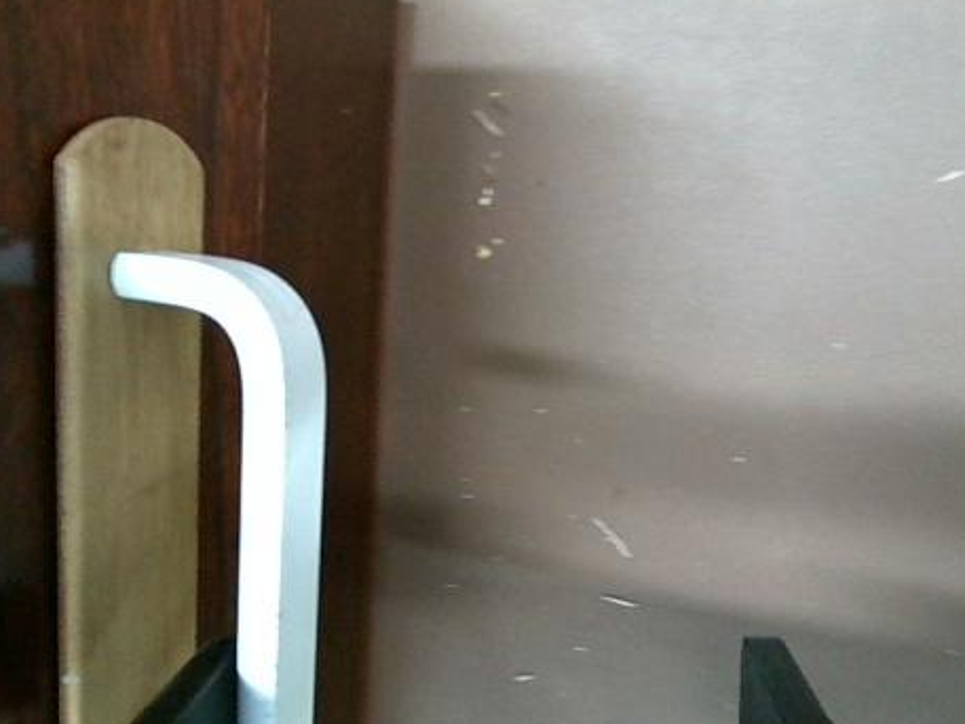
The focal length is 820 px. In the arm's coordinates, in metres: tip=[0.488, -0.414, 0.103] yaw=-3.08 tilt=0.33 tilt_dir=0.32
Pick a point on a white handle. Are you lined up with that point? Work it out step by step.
White handle: pixel (265, 319)
Spot straight below the gripper: (630, 489)
Gap right in the image ≈ -0.024 m
Gap up in the image ≈ 0.074 m
Image right, in the arm's axes = (cos(yaw), sin(yaw)) = (cos(-3.08), sin(-3.08)) = (-0.998, -0.062)
Image up, in the arm's axes = (-sin(yaw), cos(yaw)) = (0.062, -0.998)
Move = gap right * image right + gap up * image up = -0.024 * (-0.998, -0.062) + 0.074 * (0.062, -0.998) = (0.029, -0.072) m
Target = tip + move = (0.488, -0.414) + (0.029, -0.072) = (0.517, -0.486) m
Distance to move = sqrt(0.029^2 + (-0.072)^2) = 0.078 m
Lined up (within 0.02 m)? 0.078 >= 0.02, so no
